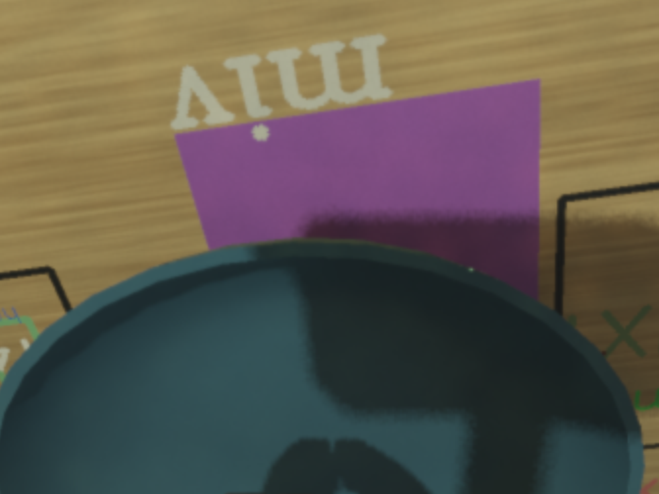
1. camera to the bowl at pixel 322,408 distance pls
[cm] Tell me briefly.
The bowl at pixel 322,408 sits 16.7 centimetres from the camera.
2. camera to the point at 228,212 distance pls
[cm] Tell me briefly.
The point at 228,212 sits 13.9 centimetres from the camera.
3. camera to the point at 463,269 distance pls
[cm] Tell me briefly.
The point at 463,269 sits 10.9 centimetres from the camera.
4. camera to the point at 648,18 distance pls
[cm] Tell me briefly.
The point at 648,18 sits 11.7 centimetres from the camera.
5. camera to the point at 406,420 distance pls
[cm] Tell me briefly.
The point at 406,420 sits 17.0 centimetres from the camera.
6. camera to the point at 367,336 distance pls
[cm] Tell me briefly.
The point at 367,336 sits 15.4 centimetres from the camera.
